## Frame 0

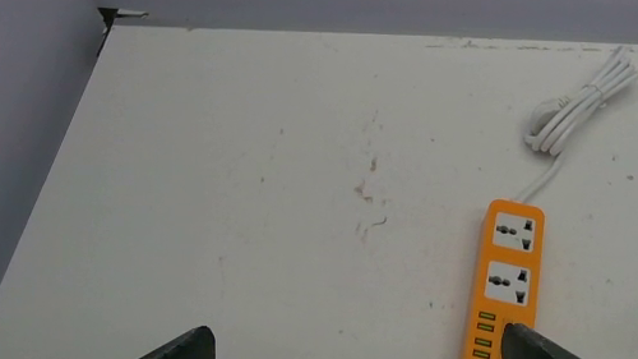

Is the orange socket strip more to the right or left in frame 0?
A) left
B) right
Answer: B) right
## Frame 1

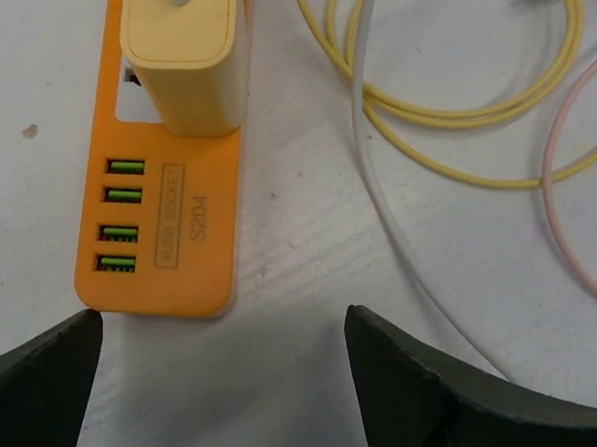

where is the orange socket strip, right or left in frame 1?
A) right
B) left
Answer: B) left
